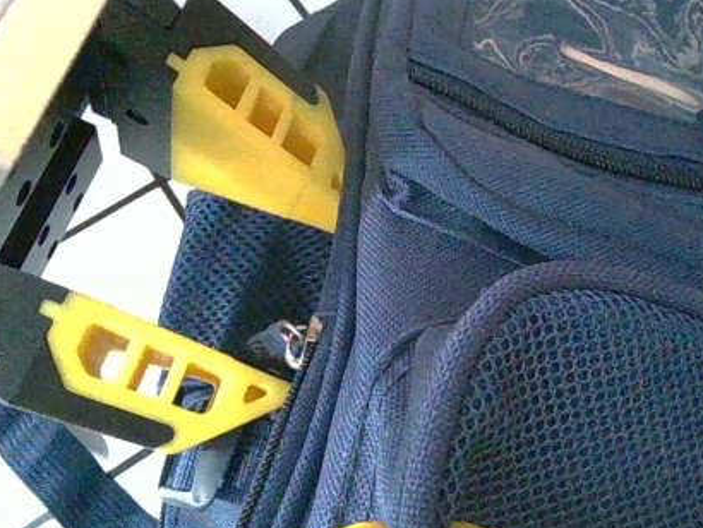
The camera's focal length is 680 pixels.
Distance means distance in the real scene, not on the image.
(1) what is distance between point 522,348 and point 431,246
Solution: about 5.1 cm
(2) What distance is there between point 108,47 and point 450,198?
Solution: about 8.3 cm
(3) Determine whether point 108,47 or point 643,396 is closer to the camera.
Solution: point 643,396
